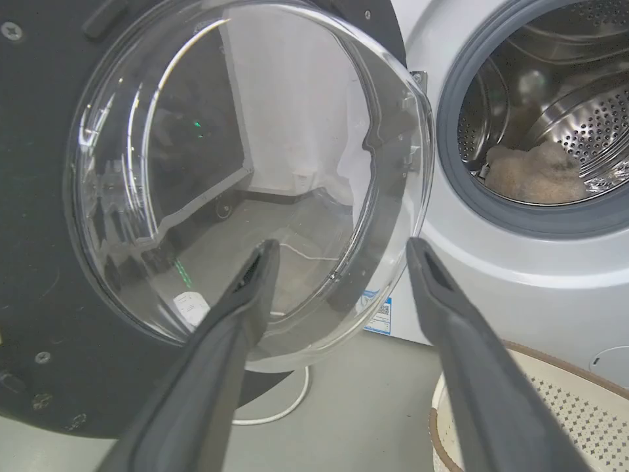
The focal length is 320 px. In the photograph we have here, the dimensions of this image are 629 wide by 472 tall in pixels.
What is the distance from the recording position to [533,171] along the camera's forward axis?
0.570m

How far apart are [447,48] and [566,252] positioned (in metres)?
0.349

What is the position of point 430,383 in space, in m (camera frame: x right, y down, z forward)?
(0.227, 0.291, 0.613)

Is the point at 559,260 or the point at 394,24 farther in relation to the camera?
the point at 559,260

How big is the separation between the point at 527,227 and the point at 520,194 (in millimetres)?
178

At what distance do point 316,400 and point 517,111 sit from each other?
0.772 meters

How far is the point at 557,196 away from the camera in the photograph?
0.537 meters

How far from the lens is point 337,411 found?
60.0 cm

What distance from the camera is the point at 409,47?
40.3 cm

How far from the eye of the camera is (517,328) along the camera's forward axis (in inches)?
21.24

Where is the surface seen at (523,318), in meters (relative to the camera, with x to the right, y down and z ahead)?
(0.364, 0.145, 0.522)

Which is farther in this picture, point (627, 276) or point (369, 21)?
point (627, 276)

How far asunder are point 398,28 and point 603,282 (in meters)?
0.469

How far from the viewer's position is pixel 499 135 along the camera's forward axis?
732 millimetres

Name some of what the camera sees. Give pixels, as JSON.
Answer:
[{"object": "door", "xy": [2, 197]}]

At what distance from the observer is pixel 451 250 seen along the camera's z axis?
52.3cm

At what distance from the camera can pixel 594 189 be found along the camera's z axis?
0.492m
